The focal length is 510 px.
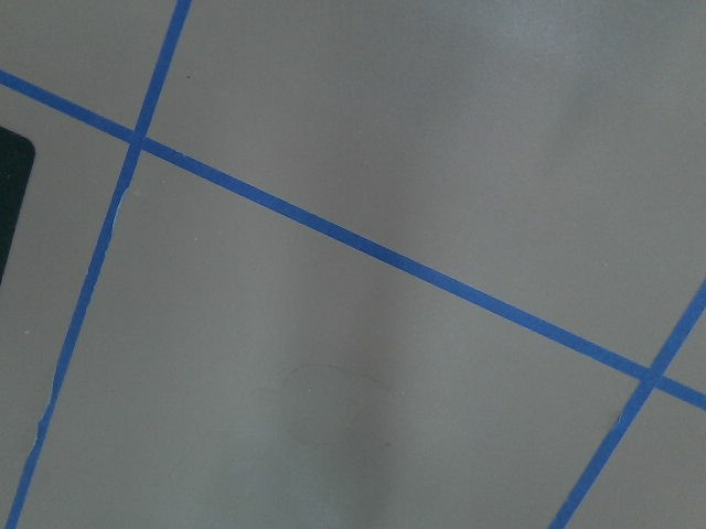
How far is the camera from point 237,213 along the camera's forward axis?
37.6 centimetres

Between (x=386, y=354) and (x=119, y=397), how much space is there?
8.88 inches

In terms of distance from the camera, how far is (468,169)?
346 mm

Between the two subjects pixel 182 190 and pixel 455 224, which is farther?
pixel 182 190

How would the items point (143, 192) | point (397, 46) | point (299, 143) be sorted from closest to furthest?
point (397, 46)
point (299, 143)
point (143, 192)

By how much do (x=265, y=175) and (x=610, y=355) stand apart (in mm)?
274

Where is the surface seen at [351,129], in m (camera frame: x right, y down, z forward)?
(-0.001, -0.093, 0.353)

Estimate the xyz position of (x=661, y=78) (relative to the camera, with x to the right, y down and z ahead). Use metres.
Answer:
(0.193, -0.116, 0.318)

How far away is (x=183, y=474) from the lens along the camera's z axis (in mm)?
423

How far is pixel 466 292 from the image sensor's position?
36.1 cm

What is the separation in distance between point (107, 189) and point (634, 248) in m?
0.38

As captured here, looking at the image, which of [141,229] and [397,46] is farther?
[141,229]

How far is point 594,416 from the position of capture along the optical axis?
0.36 metres

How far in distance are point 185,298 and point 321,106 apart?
17.9 centimetres

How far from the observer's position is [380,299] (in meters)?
0.37

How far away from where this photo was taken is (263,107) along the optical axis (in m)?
0.36

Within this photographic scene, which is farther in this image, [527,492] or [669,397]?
[527,492]

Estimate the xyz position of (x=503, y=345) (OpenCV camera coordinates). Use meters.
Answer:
(0.107, 0.059, 0.363)

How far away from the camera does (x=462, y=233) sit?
0.35m

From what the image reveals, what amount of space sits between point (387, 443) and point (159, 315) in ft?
0.67

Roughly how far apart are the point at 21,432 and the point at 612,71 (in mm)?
541

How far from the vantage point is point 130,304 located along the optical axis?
1.322 ft

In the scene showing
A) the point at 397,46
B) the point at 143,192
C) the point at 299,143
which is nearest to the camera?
the point at 397,46
